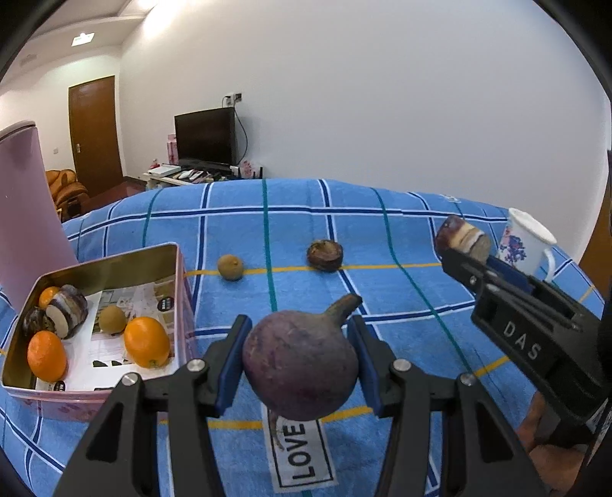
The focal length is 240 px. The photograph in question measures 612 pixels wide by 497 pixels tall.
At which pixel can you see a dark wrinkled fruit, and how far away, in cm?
(325,255), 24.9 cm

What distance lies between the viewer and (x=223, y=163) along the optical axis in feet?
5.224

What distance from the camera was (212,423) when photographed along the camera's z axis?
0.119 metres

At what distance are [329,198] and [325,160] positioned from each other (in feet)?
3.830

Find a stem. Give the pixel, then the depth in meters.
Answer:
(344, 307), 0.104 meters

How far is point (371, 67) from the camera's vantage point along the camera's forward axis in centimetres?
88.8

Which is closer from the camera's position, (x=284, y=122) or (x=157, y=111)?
(x=284, y=122)

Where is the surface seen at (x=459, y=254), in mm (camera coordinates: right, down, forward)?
(106, -5, 130)

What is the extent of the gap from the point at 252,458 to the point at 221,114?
1.816m

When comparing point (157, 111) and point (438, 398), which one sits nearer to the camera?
point (438, 398)

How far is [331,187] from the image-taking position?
30.7 centimetres

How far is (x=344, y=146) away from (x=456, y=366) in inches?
51.81

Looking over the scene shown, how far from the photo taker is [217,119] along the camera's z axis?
4.635ft

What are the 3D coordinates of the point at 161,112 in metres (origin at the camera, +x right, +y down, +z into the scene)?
(-1.573, -1.688, 1.908)

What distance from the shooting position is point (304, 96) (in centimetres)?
117.1

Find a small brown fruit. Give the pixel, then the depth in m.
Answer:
[230,267], 0.230 m

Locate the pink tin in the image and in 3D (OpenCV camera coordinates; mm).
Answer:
[180, 275], at (-99, 12, 175)

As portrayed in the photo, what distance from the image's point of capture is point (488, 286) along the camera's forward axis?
0.077m

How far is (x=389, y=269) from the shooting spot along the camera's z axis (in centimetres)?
26.7

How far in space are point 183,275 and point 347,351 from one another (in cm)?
16.2

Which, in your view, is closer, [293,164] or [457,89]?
[457,89]
